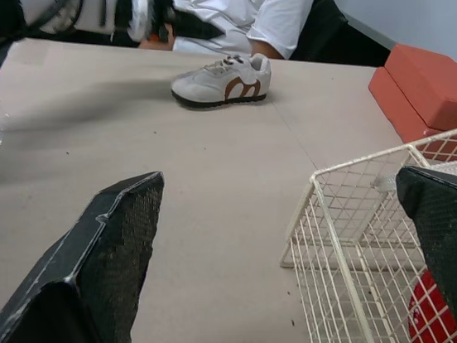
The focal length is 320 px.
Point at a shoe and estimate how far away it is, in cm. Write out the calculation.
Position in the image: (235, 79)
Edge pixels: (171, 88), (270, 75)
Span in the image = sqrt((270 - 171)^2 + (88 - 75)^2) = 100 px
Physical span ≈ 14.7 cm
Depth = focal length * physical span / span in the image = 320 * 14.7 / 100 = 47.0 cm
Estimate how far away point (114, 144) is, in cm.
36.4
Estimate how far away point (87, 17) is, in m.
0.35
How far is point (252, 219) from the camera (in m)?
0.32
